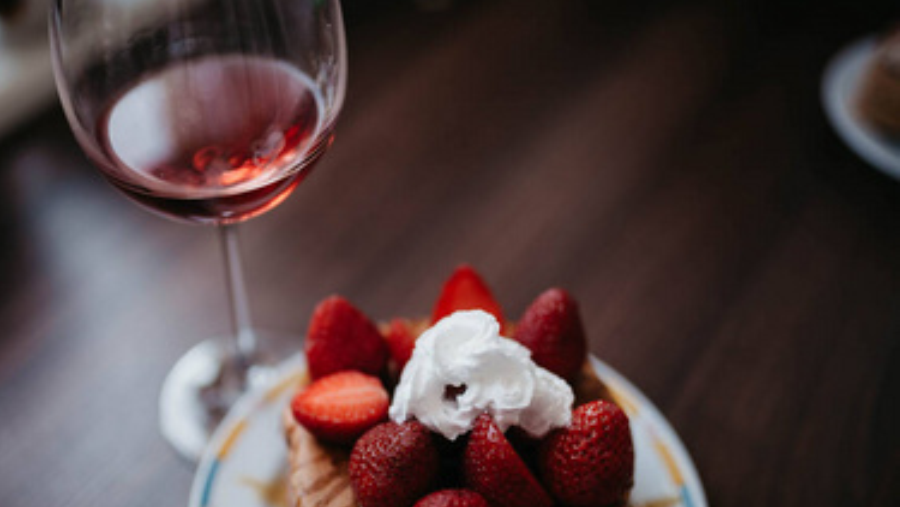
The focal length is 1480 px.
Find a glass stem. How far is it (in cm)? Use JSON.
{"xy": [238, 299], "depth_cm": 60.2}
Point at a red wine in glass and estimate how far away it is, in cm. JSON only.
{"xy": [212, 135], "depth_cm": 52.0}
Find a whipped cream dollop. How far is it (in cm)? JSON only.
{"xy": [478, 380], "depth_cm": 46.7}
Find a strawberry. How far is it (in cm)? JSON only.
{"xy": [589, 457], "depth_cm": 45.8}
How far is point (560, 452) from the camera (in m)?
0.46
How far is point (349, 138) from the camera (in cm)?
69.5
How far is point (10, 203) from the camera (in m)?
0.66
